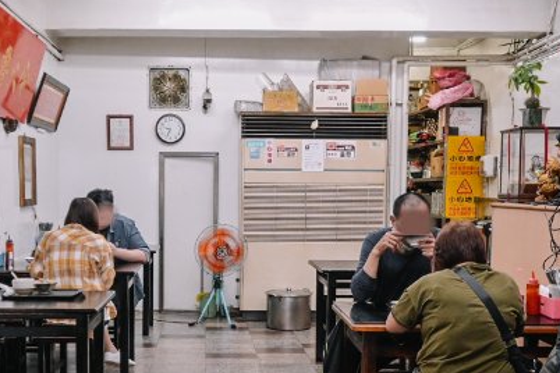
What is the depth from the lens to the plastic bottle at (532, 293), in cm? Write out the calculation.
Opposite edges: (533, 271), (533, 316)
True size across the view ≈ 23.6 cm
Size in pixels = 316 - 271 = 45 px
Focal length ≈ 760 px
Depth = focal length * true size / size in pixels = 760 * 23.6 / 45 = 398.6 cm
